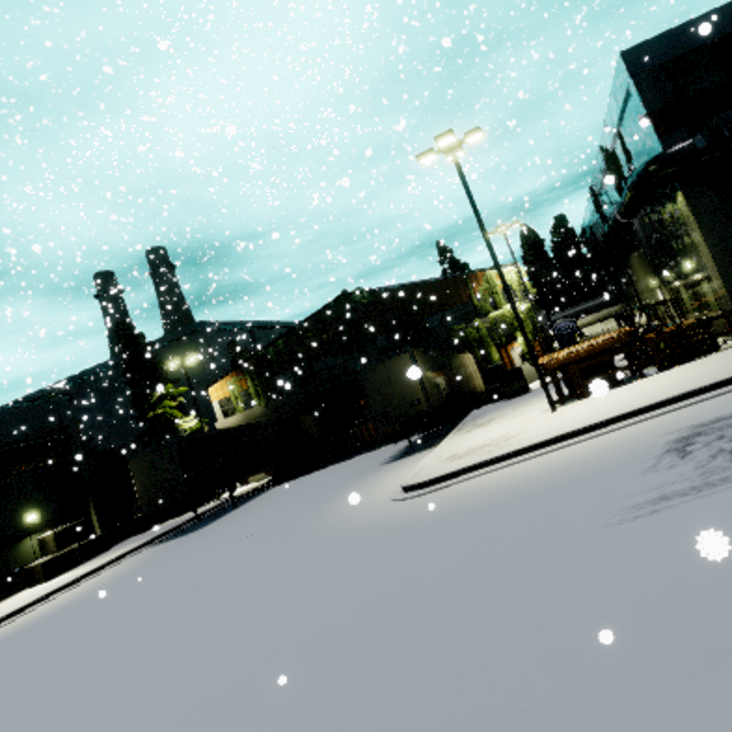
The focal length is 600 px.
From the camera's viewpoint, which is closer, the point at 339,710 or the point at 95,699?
the point at 339,710

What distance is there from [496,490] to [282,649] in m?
5.90

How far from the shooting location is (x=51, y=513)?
31.5m

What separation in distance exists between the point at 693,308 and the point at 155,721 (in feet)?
84.6

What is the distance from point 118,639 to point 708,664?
12433 millimetres

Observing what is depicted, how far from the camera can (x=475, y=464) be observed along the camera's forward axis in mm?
15858

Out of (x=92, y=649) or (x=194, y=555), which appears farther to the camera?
(x=194, y=555)

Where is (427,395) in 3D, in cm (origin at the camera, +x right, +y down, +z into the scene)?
(267, 113, 2484)

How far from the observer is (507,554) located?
903 centimetres

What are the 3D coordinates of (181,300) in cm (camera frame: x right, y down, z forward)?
(-2127, -807, 7232)

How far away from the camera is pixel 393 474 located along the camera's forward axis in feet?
71.9

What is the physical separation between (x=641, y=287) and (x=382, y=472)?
23.9 metres

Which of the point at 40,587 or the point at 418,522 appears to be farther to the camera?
the point at 40,587

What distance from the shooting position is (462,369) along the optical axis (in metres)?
34.1

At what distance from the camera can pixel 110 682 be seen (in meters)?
11.0

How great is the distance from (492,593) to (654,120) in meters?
18.2

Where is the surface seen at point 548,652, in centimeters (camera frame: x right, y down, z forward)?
(179, 272, 591)

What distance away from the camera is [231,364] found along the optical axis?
6154cm

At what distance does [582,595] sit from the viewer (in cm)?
676

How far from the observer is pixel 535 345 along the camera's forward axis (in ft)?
125

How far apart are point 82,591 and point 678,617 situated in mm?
22822

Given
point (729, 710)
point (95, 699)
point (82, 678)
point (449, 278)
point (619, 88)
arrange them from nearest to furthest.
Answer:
point (729, 710)
point (95, 699)
point (82, 678)
point (619, 88)
point (449, 278)

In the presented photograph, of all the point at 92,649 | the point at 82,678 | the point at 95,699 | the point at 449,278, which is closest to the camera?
the point at 95,699
